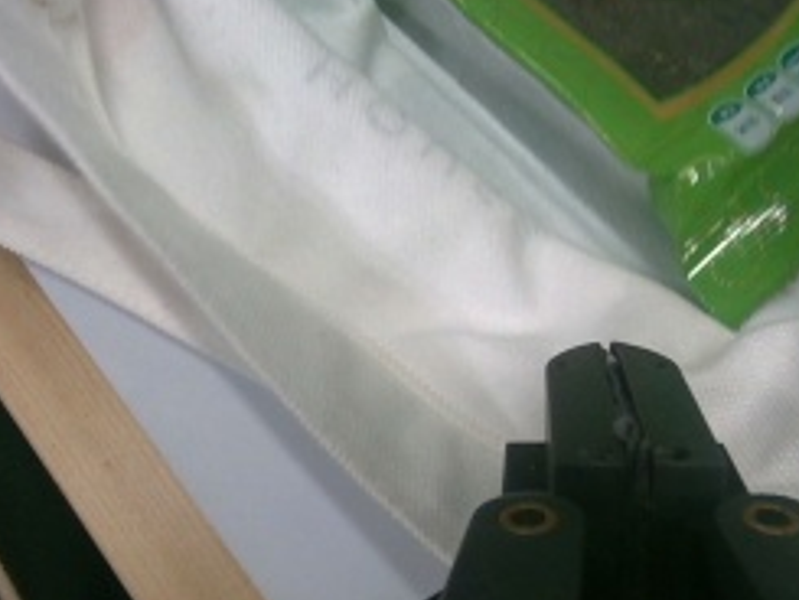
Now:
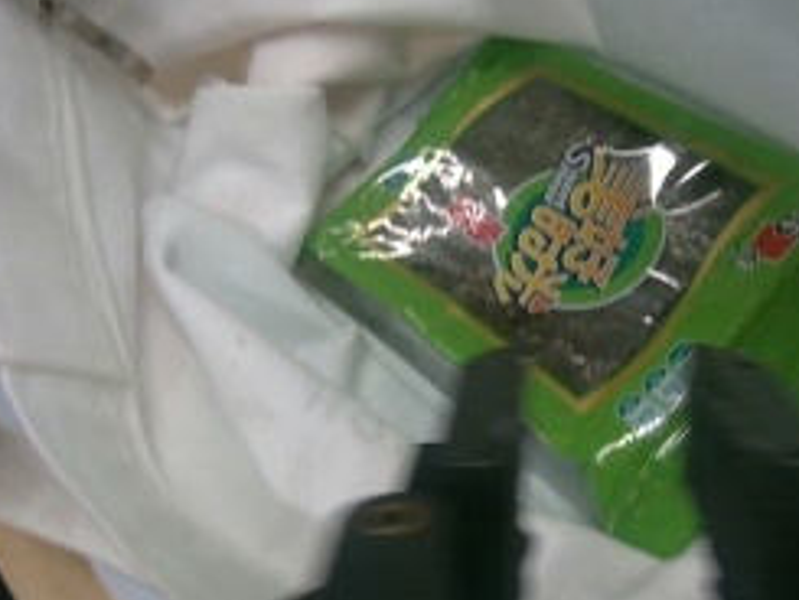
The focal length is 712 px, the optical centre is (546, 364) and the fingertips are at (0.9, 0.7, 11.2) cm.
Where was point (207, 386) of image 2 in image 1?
[174, 41]
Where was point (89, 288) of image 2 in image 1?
out of view
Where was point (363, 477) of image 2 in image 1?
[381, 182]
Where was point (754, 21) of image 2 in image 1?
out of view
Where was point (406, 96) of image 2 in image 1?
out of view
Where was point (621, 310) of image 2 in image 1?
[721, 0]
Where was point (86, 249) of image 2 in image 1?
out of view
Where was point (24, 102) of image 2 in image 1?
out of view
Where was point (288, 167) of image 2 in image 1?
out of view
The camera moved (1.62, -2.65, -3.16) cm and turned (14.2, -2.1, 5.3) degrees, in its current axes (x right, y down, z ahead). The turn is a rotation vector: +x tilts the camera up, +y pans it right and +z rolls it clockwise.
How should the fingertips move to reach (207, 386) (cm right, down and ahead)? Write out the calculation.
Match in image 1: (174, 41)
Lens distortion: small
Corrected for the turn = (174, 41) rotated by (-14.2, 2.1, -5.3) degrees = (213, 270)
Disparity in y = 270 - 386 = -116 px
Pixels from centre = 270 - 364 = -94 px
Depth = (focal length * move down - pixels from centre * move ahead) / disparity = (712 * (-2.65) - (-94) * (-3.16)) / (-116) = (-1886.8 - 297.04) / (-116) = -2183.84 / (-116) = 18.8 cm
Right of the camera = (x - centre x) * depth / focal length = (207 - 546) * 18.8 / 712 = -9.0 cm
Down from the camera = (y - centre y) * depth / focal length = (386 - 364) * 18.8 / 712 = 0.6 cm
From the fingertips = (right, down, depth) - fingertips = (-9.0, 0.6, 18.8) - (0.9, 0.7, 11.2) = (-9.9, -0.1, 7.6) cm
Between the fingers? no
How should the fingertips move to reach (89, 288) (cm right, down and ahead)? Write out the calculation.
Match in image 1: out of view, so can't triangulate
Depth: about 17.3 cm
Right of the camera = (x - centre x) * depth / focal length = (89 - 546) * 17.3 / 712 = -11.1 cm
Down from the camera = (y - centre y) * depth / focal length = (288 - 364) * 17.3 / 712 = -1.8 cm
From the fingertips = (right, down, depth) - fingertips = (-11.1, -1.8, 17.3) - (0.9, 0.7, 11.2) = (-12.0, -2.5, 6.1) cm
Between the fingers? no
